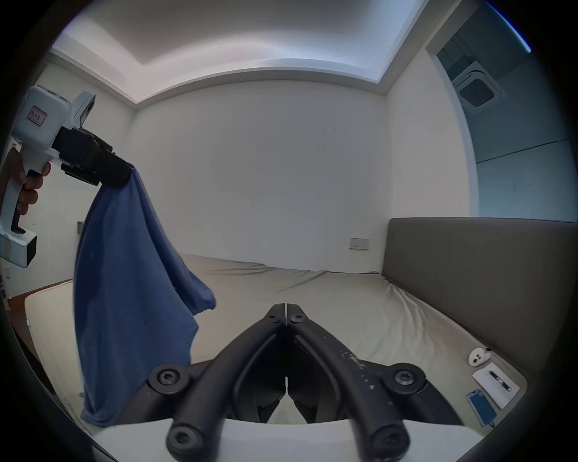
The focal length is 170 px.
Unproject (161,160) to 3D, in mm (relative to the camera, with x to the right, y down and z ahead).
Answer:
(-1378, -771, 1400)

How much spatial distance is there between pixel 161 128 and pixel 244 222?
1.58 metres

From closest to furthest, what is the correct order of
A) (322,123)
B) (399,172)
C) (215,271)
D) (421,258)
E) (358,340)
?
(358,340) → (421,258) → (215,271) → (399,172) → (322,123)

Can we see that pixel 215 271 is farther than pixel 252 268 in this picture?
No

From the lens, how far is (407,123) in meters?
1.02

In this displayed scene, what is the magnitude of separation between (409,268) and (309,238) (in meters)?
0.82

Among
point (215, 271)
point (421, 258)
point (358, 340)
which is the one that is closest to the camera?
point (358, 340)

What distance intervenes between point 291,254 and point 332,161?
0.87 m

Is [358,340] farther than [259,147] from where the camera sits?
No

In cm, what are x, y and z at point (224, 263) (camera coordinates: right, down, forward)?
(-53.7, 26.1, 132.7)

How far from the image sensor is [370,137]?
1.33m

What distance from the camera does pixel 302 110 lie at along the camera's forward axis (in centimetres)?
134.0

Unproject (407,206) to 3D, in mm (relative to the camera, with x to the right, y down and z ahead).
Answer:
(929, -196, 1134)

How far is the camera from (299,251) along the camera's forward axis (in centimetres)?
141.8

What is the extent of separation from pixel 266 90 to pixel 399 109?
1.30 metres

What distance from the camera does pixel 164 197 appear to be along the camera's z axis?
4.670ft

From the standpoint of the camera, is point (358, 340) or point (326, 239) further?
point (326, 239)

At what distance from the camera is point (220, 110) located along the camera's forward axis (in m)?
1.35

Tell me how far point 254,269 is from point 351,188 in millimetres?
1040

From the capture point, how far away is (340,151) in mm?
1357

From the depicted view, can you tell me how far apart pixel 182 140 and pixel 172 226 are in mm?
907

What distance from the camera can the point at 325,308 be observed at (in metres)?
0.76

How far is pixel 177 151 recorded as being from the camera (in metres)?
1.39
